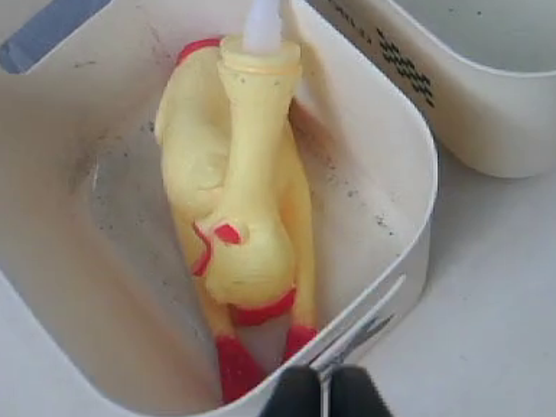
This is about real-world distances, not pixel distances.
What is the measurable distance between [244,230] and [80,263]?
10.1 cm

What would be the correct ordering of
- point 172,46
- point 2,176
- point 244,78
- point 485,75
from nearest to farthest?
1. point 485,75
2. point 244,78
3. point 2,176
4. point 172,46

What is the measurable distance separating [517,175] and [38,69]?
11.15 inches

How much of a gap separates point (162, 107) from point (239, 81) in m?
0.11

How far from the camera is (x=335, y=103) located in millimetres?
376

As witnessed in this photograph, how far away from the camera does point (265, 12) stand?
13.24 inches

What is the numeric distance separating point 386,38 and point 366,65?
2.82 inches

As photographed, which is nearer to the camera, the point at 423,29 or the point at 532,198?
the point at 423,29

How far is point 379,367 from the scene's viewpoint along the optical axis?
1.338 ft

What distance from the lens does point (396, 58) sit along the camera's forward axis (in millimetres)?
385

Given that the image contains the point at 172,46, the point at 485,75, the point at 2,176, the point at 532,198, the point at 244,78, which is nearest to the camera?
the point at 485,75

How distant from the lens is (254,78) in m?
0.34

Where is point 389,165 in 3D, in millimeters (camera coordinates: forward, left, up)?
(370, -58, 23)

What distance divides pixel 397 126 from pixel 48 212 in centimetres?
21.2

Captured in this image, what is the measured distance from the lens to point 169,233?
1.509ft

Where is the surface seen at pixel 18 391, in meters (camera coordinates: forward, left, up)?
(0.455, 0.162, -0.115)

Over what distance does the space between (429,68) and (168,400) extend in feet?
0.65

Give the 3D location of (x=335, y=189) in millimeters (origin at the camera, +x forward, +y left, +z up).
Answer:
(446, -36, 12)

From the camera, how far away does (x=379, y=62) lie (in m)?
0.43

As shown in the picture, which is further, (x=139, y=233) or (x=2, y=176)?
(x=139, y=233)

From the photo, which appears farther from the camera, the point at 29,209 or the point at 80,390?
the point at 80,390

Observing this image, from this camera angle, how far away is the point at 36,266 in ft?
1.13

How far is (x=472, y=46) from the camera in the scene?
46.5 cm
